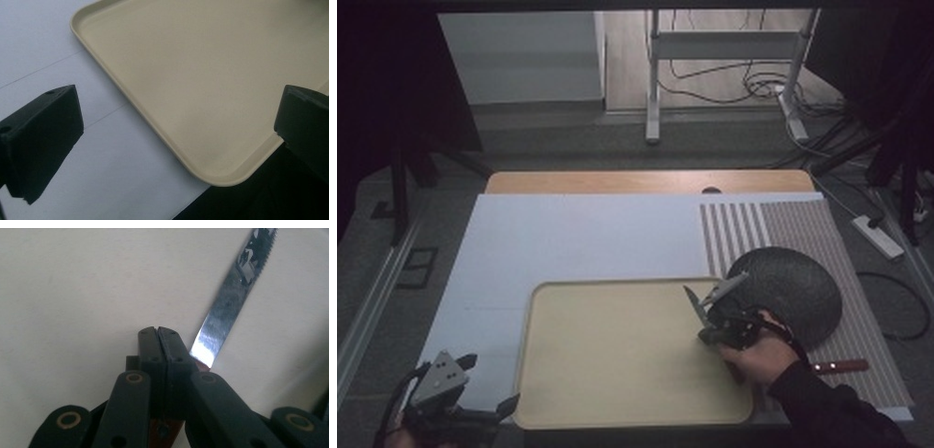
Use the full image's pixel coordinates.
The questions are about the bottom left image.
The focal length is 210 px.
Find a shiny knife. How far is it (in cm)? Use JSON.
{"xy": [234, 295], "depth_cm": 11.4}
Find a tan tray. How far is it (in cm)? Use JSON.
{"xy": [39, 298], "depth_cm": 12.3}
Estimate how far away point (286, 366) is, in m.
0.11
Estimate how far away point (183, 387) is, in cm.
7.6
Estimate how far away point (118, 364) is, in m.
0.11
